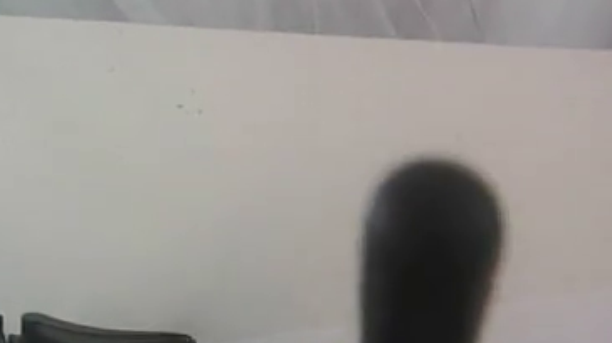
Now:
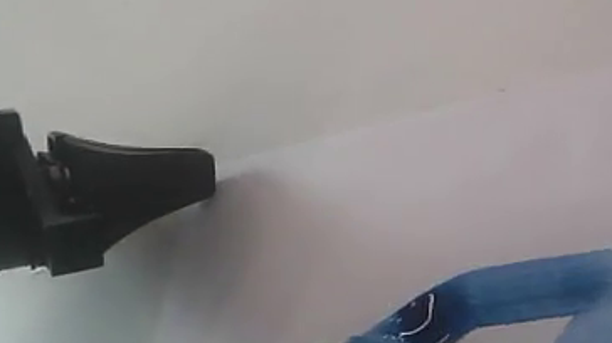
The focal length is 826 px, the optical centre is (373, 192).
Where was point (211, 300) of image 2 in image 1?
out of view
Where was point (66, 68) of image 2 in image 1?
[53, 217]
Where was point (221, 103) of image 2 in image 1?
[210, 276]
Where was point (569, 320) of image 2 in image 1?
out of view
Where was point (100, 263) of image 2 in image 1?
out of view
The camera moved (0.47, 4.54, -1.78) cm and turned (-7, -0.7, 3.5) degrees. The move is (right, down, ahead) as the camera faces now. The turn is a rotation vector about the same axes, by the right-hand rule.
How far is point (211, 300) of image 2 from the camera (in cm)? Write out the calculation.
Same point in image 1: out of view, so can't triangulate
Depth: about 38.3 cm
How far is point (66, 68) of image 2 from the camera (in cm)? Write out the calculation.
Same point in image 1: (53, 217)
Lens distortion: small
Corrected for the turn = (53, 217) rotated by (7, 0.7, -3.5) degrees = (63, 135)
Shift in y = 135 - 68 = 67 px
Pixels from centre = 135 - 192 = -57 px
Depth = (focal length * move down - pixels from centre * move ahead) / shift = (826 * 4.54 - (-57) * (-1.78)) / 67 = (3750.04 - 101.46) / 67 = 3648.58 / 67 = 54.5 cm
